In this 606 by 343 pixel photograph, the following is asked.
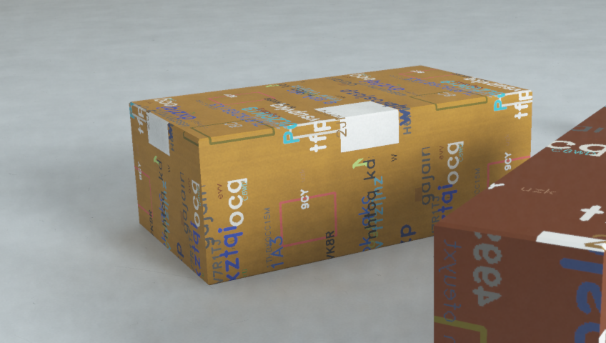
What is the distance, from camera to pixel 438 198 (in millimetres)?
433

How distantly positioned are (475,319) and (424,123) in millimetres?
218

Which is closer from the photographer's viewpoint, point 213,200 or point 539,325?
point 539,325

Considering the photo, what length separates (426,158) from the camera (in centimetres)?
42.5

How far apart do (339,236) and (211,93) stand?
0.105 metres

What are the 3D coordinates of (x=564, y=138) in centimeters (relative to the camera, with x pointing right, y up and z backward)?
(7.7, 1.0, -27.7)

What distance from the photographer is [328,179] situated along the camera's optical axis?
1.325 ft

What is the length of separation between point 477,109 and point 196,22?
93.1 cm

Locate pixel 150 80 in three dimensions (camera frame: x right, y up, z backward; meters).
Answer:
(-0.141, 0.084, -0.874)

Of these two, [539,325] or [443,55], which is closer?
[539,325]

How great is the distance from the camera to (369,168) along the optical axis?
41.2 centimetres

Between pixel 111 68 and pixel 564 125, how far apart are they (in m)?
0.489

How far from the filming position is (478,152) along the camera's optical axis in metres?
0.438

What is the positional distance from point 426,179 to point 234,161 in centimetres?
9.6

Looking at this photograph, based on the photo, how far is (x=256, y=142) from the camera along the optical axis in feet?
1.261

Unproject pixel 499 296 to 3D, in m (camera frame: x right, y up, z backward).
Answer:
(0.043, -0.027, -0.205)

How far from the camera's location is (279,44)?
107.2 centimetres

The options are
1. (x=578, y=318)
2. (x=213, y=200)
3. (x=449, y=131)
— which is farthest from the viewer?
(x=449, y=131)

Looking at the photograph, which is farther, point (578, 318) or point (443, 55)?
point (443, 55)

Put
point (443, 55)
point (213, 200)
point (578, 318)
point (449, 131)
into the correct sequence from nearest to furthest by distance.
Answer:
point (578, 318) < point (213, 200) < point (449, 131) < point (443, 55)

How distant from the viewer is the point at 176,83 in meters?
0.854

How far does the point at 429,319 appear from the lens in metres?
0.350

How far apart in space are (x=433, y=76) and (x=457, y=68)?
396 millimetres
